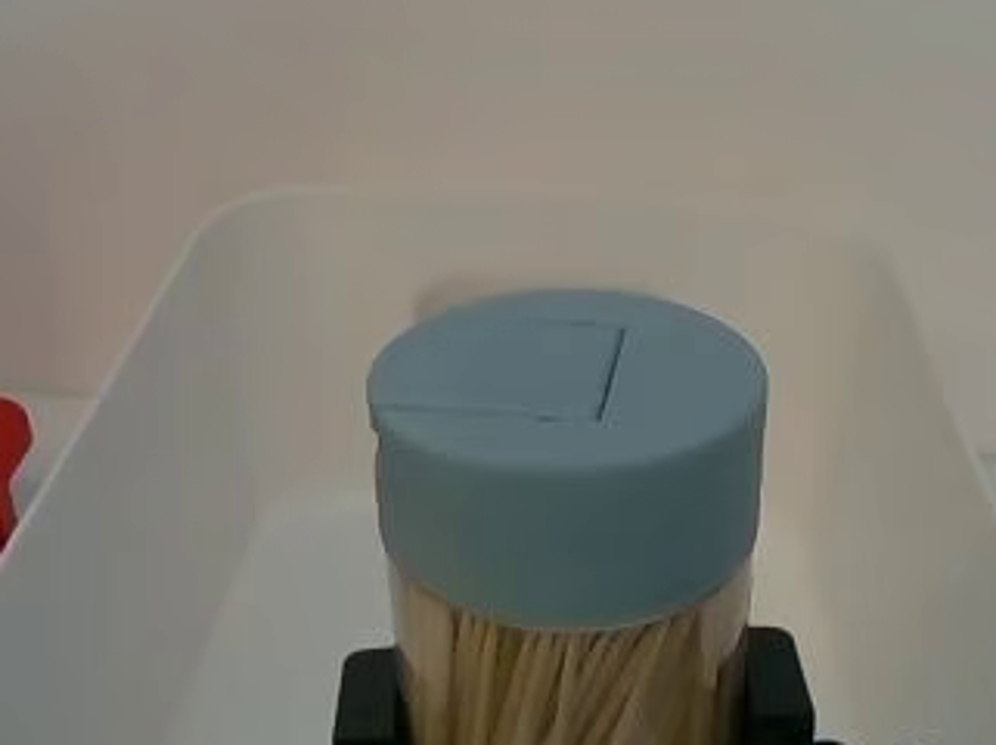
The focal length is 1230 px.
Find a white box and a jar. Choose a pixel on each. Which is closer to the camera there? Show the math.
White box: at (178, 600), depth ≈ 32.2 cm
Jar: at (569, 436), depth ≈ 12.5 cm
Compare the depths: 12.5 < 32.2
Answer: jar
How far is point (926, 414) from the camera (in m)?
0.291
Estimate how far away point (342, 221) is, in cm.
36.4
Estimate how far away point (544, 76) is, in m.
0.380
